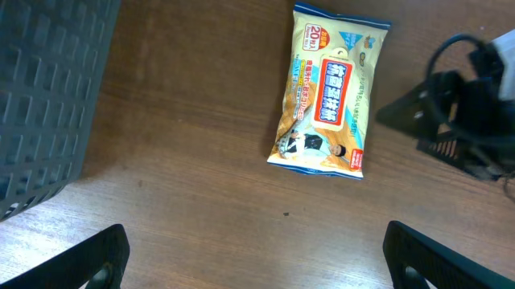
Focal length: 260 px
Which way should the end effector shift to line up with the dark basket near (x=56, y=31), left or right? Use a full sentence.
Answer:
Relative to my fingers, the dark basket near (x=56, y=31) is on my left.
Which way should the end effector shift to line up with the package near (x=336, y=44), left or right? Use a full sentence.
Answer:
Relative to my fingers, the package near (x=336, y=44) is on my right.
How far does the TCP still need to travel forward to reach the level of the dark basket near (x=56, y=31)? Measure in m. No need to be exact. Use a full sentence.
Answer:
The approach depth from the fingertips to the dark basket near (x=56, y=31) is about 0.20 metres.
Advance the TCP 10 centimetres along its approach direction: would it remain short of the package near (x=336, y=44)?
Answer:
yep
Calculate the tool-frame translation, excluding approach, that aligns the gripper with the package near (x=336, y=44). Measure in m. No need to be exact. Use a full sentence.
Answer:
It's 0.11 metres to the right and 0.04 metres up in the gripper's frame.
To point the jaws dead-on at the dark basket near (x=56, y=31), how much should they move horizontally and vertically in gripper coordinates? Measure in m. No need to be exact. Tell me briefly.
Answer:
Go 0.19 metres to the left and 0.06 metres up.
